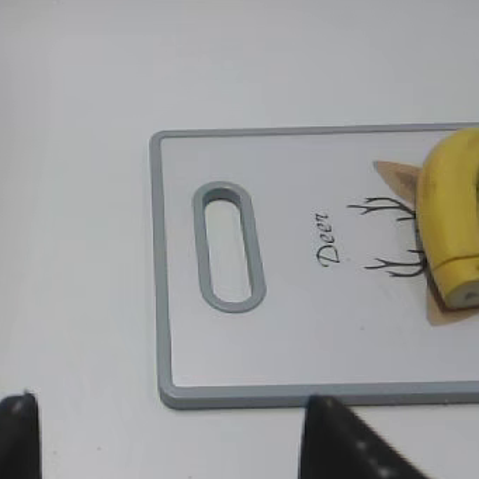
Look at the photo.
The cutting board @ column 336, row 313 won't move. To reach it, does the banana go up or down in the image?
down
The banana: which way does the cutting board @ column 336, row 313 have to move to get there, right or left?
right
With a forward move of 37 cm, do the fingertips end up beyond where they'd be level with the cutting board @ column 336, row 313? Return a boolean.
true
